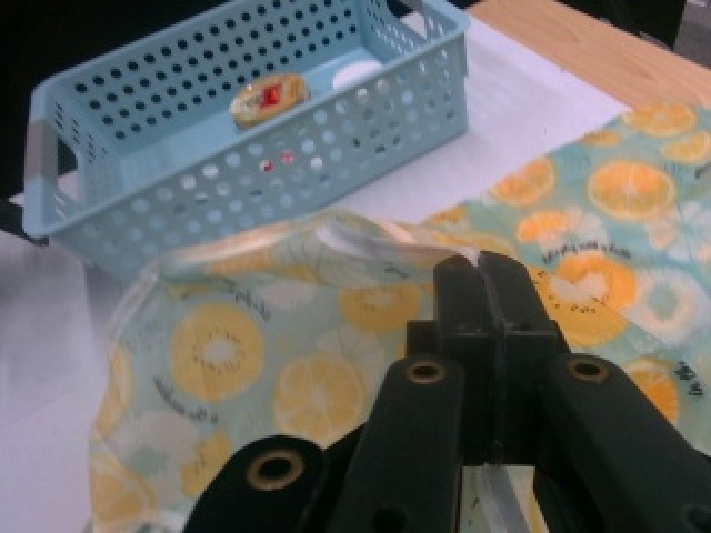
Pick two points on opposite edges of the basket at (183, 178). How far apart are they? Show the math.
Actual span ≈ 28.4 cm
Opposite edges: (25, 198), (462, 35)
Span in pixels = √((462 − 25)² + (198 − 35)²) = 466 px
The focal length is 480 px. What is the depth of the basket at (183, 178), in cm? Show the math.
Distance from the camera = focal length × actual span ÷ span in pixels = 480 × 28.4 ÷ 466 = 29.3 cm
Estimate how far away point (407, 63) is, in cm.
30.2
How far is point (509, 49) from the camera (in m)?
0.430
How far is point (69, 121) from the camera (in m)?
0.386
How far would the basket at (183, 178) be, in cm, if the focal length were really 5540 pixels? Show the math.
Distance from the camera = focal length × actual span ÷ span in pixels = 5540 × 28.4 ÷ 466 = 337.6 cm
